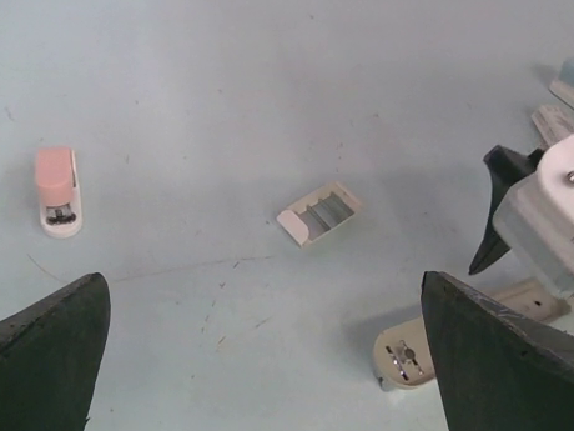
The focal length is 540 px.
### For this image, determine the depth of the surface at 96,230. In inches, please.
The depth is 14.7 inches.

### Which is farther from the spot the photo was taken from, the surface at 421,116 or the surface at 222,295?
Farther: the surface at 421,116

### From the camera, how far is the surface at 65,310, in inches?
The camera is 4.6 inches from the surface at 65,310.

### Tell me the distance between the camera and the surface at 553,129. In inches, please.
20.0 inches, roughly.

### Quick sanity check: the surface at 76,178 more than 9.4 inches out from the camera?
Yep

